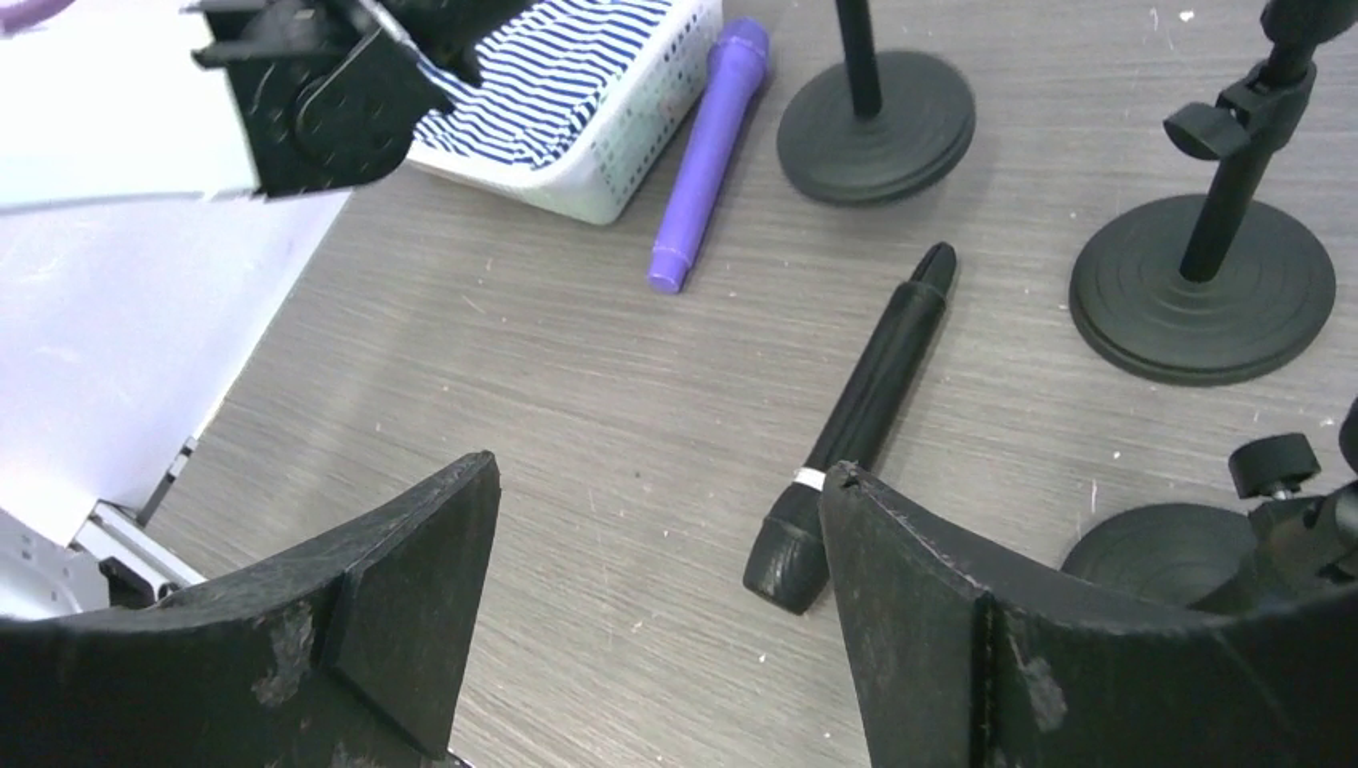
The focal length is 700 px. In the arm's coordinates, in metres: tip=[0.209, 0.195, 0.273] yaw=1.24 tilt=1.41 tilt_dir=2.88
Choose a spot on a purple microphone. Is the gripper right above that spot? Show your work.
Purple microphone: at (707, 152)
Where the gripper would land: (867, 655)
Error right in the image ≈ -0.059 m
Error up in the image ≈ 0.350 m
Image right, in the arm's axes = (cos(yaw), sin(yaw)) = (cos(1.24), sin(1.24)) = (0.325, 0.946)
Image up, in the arm's axes = (-sin(yaw), cos(yaw)) = (-0.946, 0.325)
Move = error right × image right + error up × image up = -0.059 × (0.325, 0.946) + 0.350 × (-0.946, 0.325) = (-0.350, 0.058) m
New position = tip + move = (0.209, 0.195) + (-0.350, 0.058) = (-0.141, 0.253) m
Distance to move = √((-0.350)² + 0.058²) = 0.355 m
Lined up (within 0.02 m)? 0.355 ≥ 0.02, so no
